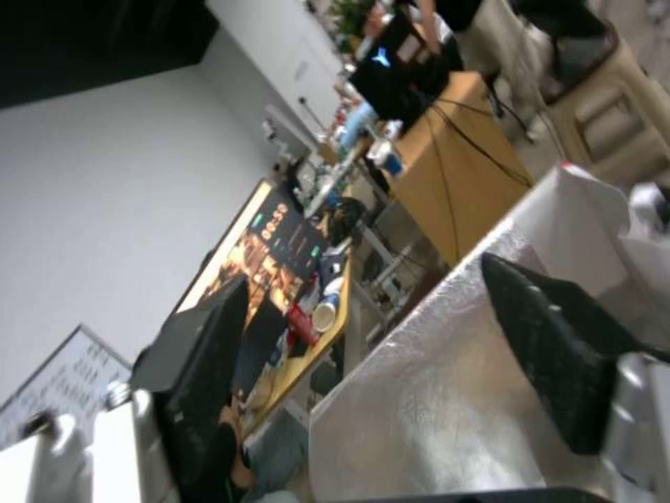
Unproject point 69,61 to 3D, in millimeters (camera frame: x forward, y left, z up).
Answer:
(3662, 2898, 1582)

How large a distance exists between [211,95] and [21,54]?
2.709 m

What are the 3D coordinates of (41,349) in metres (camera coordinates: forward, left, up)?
(2.168, 1.896, -0.464)

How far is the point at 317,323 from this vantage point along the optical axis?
50.97 inches

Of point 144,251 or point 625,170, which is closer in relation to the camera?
point 625,170

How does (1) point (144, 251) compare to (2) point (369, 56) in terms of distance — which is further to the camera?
(1) point (144, 251)

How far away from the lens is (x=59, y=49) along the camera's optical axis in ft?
11.895

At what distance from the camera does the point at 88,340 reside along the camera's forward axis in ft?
7.640

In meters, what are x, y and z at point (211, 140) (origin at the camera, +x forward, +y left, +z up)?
(4.974, 1.815, 1.251)

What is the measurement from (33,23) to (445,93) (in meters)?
4.297

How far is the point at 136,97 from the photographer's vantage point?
4226 millimetres

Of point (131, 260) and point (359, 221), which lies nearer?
point (359, 221)

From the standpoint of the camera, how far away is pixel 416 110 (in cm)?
166.6

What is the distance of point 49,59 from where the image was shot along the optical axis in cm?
345.7

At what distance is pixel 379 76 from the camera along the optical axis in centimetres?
163.5

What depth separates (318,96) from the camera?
5.832 m

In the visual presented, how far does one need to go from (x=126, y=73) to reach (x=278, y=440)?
14.135 ft

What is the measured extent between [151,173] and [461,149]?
3462 mm

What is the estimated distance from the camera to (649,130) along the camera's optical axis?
1.226 metres

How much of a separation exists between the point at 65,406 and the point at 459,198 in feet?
7.935

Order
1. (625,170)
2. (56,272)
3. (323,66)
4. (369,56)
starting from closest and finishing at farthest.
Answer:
(625,170) → (369,56) → (56,272) → (323,66)

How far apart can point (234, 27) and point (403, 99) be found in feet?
16.105

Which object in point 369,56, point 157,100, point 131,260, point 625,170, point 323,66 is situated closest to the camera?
point 625,170
